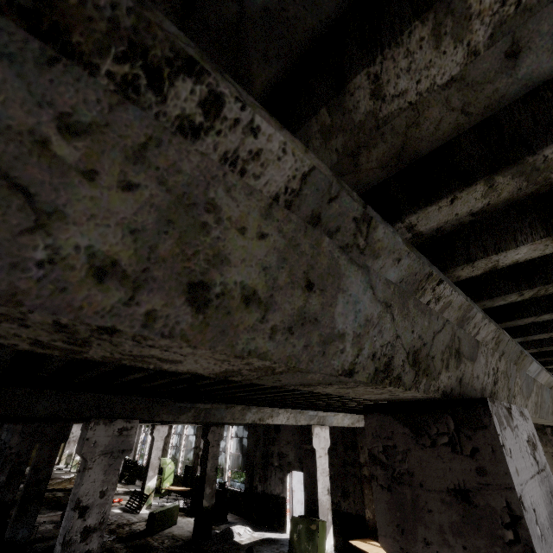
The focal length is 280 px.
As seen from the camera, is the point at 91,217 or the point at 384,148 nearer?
the point at 91,217

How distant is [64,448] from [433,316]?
4304 centimetres

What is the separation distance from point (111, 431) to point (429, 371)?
19.5 ft

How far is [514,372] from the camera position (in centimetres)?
190

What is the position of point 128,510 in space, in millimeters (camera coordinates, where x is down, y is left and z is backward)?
(12204, 7738, -14438)

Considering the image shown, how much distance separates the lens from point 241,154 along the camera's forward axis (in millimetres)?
501

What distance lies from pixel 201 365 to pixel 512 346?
197cm

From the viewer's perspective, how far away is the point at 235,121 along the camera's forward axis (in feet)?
1.55

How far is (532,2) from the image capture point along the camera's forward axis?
0.50 m

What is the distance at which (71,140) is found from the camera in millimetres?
358

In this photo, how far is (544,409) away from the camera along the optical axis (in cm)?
270

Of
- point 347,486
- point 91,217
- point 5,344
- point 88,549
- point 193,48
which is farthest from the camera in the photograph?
point 347,486

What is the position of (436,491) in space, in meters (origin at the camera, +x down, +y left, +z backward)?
(0.84, -0.63, -1.08)

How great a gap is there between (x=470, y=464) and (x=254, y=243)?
1.20m

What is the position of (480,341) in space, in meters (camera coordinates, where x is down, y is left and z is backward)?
(0.34, -1.06, -1.43)

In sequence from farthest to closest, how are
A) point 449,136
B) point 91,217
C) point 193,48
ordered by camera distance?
point 449,136, point 193,48, point 91,217

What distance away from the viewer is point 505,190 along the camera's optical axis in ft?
2.92

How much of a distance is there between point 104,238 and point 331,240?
0.48 meters

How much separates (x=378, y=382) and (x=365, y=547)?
10.9 meters

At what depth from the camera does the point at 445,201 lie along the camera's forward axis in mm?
938

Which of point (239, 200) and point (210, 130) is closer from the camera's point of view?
point (210, 130)

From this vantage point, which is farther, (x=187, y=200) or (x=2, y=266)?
(x=187, y=200)

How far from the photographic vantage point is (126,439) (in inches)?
204
